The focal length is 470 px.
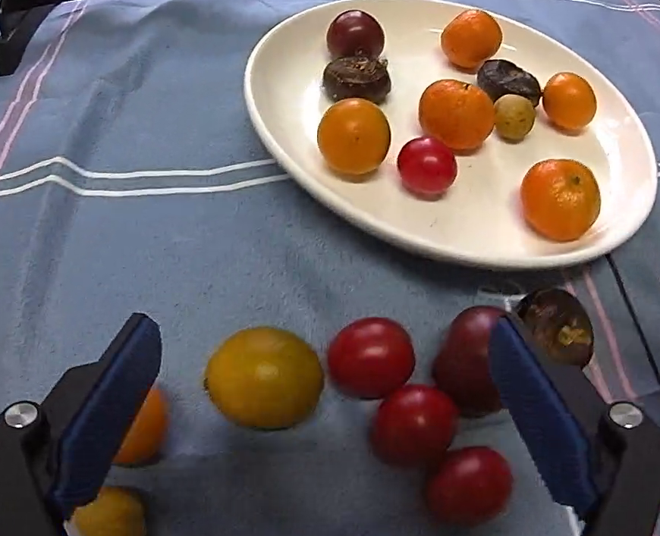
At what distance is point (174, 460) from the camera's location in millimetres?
159

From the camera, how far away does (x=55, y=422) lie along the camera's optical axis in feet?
0.237

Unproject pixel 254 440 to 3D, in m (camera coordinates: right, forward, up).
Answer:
(-0.028, 0.168, -0.066)

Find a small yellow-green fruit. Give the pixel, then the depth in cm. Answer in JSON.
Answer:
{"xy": [513, 116], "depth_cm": 25.4}

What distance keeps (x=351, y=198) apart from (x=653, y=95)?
1.090 feet

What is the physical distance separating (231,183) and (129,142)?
0.072m

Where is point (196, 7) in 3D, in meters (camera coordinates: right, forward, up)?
(-0.114, 0.338, 0.217)

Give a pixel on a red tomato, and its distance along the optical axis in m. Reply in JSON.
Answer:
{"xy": [426, 167], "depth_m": 0.219}

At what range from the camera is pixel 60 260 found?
0.653 feet

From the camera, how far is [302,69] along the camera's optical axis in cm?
28.0

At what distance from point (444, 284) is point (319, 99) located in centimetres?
14.1

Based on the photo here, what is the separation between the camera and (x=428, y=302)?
205mm

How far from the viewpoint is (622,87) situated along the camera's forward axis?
0.339 metres

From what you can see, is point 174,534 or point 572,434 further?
point 174,534

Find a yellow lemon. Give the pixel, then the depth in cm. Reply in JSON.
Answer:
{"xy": [263, 387], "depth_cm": 15.2}

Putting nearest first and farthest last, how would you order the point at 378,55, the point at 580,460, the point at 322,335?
1. the point at 580,460
2. the point at 322,335
3. the point at 378,55

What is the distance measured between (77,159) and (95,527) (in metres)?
0.194

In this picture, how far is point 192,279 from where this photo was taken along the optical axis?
0.203m

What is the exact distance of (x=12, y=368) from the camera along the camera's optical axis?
166 millimetres

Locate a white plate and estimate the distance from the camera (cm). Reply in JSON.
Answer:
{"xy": [626, 146], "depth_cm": 25.2}

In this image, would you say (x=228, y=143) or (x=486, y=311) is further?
(x=228, y=143)
